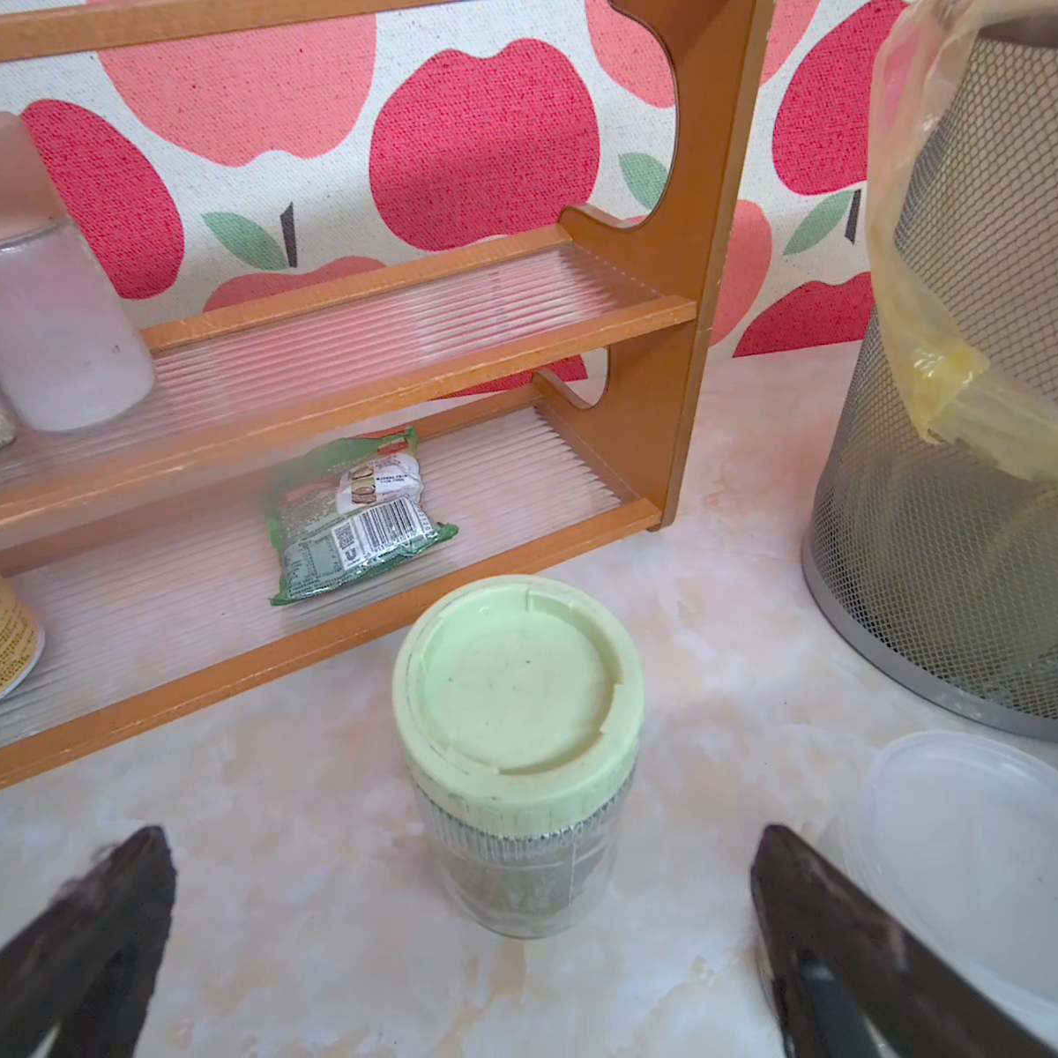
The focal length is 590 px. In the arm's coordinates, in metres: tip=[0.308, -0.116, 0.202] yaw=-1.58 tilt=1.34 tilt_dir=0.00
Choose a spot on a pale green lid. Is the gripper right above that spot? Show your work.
Pale green lid: pixel (516, 722)
Going straight down, the gripper lands: below the picture
Offset right in the picture ≈ 0.011 m
Offset up in the picture ≈ 0.058 m
Picture right, in the arm's axes = (cos(yaw), sin(yaw)) = (cos(-1.58), sin(-1.58)) = (-0.009, -1.000)
Picture up, in the arm's axes = (-sin(yaw), cos(yaw)) = (1.000, -0.009)
Move = offset right * picture right + offset up * picture up = 0.011 * (-0.009, -1.000) + 0.058 * (1.000, -0.009) = (0.058, -0.012) m
New position = tip + move = (0.308, -0.116) + (0.058, -0.012) = (0.366, -0.128) m
Distance to move = sqrt(0.058^2 + (-0.012)^2) = 0.059 m
Lined up (within 0.02 m)? 0.059 >= 0.02, so no
